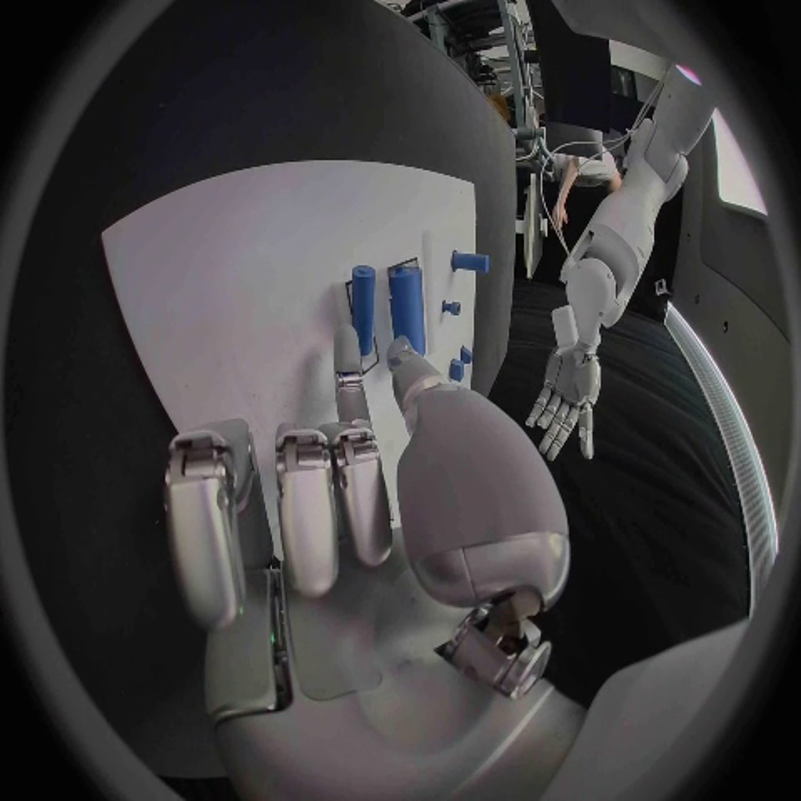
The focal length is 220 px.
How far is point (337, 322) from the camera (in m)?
0.149
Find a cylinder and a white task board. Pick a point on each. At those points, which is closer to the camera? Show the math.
Cylinder: at (408, 279), depth ≈ 15.3 cm
White task board: at (232, 292), depth ≈ 9.0 cm
Compare the depths: 9.0 < 15.3
Closer to the camera: white task board
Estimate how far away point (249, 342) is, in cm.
10.4
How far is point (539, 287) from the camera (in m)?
2.075
